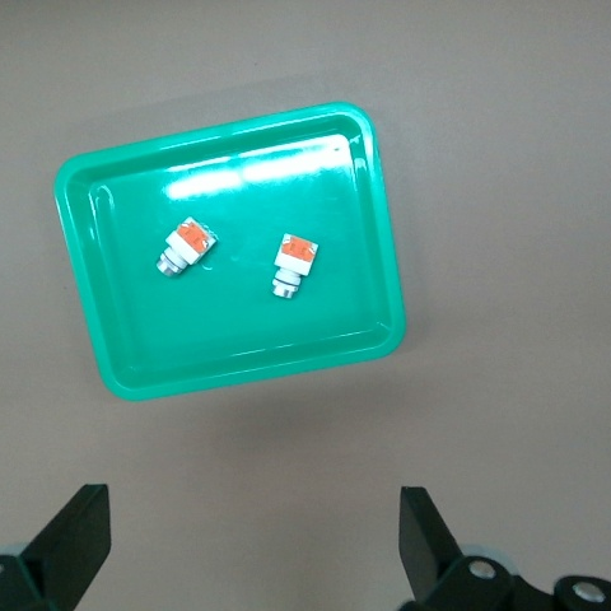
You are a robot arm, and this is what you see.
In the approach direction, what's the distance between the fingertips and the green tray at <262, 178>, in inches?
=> 14.7in or so.
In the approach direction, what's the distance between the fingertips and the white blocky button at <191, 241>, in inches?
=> 13.5in or so.
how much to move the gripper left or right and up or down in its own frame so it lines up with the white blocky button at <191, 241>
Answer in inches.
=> The gripper should go 3.4in left and 4.0in up.
